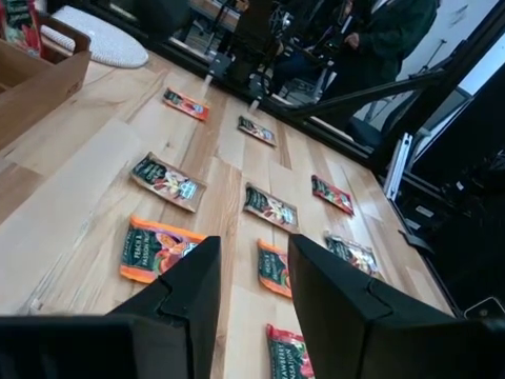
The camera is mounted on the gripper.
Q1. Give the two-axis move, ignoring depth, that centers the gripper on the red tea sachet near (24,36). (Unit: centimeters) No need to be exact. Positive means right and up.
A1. (-22, +9)

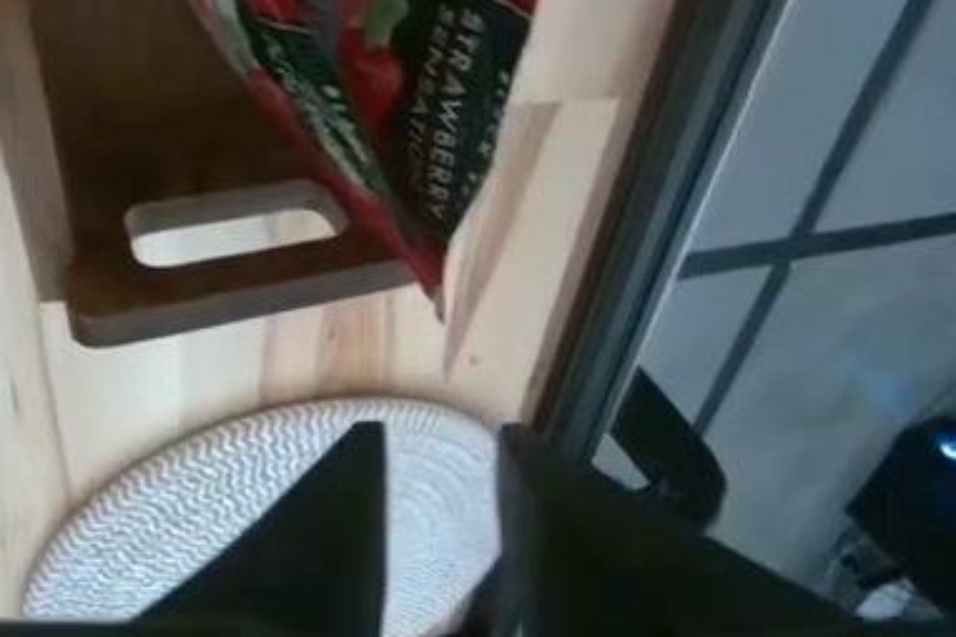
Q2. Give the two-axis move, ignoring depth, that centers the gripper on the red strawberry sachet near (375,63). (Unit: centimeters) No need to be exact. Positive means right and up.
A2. (-1, +5)

